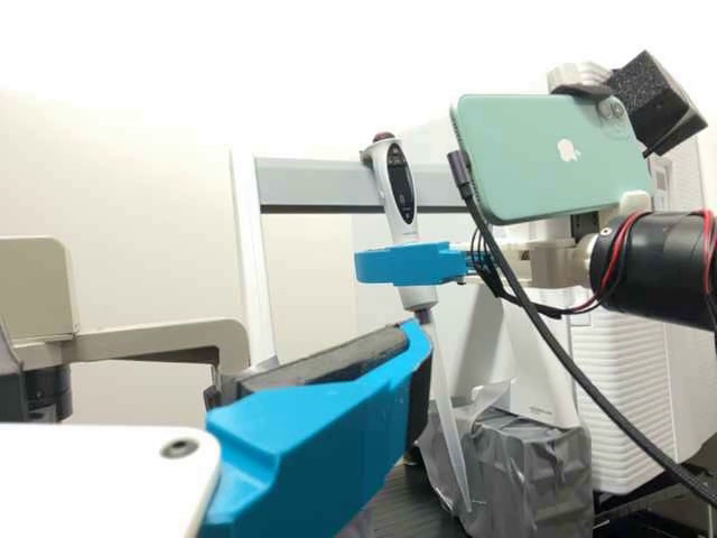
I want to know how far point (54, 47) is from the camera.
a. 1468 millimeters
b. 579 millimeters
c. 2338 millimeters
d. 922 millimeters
d

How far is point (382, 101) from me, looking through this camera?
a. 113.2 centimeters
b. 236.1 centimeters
a

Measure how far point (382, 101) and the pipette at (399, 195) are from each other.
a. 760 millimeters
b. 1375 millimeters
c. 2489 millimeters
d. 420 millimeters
a

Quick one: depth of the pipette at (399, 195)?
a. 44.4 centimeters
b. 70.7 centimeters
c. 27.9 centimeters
a

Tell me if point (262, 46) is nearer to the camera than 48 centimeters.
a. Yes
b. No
b

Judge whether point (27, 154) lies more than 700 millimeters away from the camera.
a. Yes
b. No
a

